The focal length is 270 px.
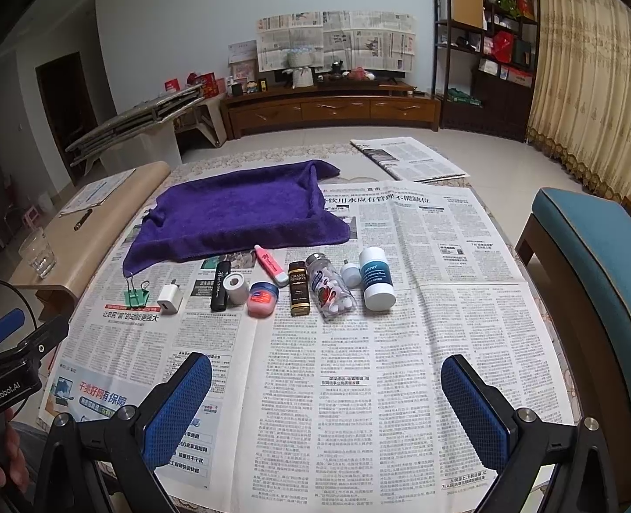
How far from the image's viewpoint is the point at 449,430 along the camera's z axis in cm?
19.4

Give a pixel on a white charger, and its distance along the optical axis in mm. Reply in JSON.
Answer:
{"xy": [170, 299], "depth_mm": 319}

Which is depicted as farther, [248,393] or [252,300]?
[252,300]

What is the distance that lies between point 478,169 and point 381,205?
1484mm

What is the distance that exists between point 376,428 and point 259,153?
27.66 inches

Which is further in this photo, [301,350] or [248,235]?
[248,235]

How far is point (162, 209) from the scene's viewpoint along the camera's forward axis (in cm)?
49.5

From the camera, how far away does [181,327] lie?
12.29 inches

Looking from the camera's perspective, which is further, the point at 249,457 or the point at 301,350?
the point at 301,350

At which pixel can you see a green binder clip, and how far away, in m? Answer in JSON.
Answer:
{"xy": [136, 296], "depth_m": 0.357}

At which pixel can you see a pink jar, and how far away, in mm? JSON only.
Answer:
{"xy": [261, 300], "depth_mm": 311}

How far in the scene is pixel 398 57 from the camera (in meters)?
1.720

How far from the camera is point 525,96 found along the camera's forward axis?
1655 mm

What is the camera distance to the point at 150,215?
45.2 cm

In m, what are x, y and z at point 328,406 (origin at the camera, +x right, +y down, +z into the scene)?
(0.012, 0.144, 0.231)

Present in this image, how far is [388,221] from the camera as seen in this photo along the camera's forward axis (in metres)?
0.427

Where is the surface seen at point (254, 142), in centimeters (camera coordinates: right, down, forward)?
(-49.4, -93.0, 201.8)

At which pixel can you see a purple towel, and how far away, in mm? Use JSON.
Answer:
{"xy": [238, 214], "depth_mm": 476}

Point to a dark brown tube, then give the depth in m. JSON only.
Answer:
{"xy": [298, 288], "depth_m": 0.330}

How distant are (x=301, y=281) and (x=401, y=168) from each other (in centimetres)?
38.0

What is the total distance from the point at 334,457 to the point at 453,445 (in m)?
0.114

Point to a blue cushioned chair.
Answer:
[607,277]

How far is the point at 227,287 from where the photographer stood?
316mm
